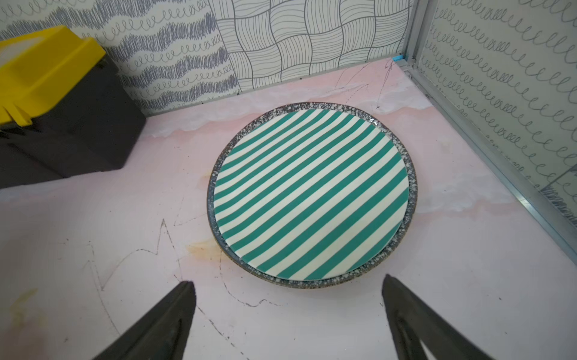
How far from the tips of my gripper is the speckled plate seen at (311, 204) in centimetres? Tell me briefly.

Distance is 16.2 cm.

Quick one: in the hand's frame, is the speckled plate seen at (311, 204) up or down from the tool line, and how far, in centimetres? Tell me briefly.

Go 5.5 cm down.

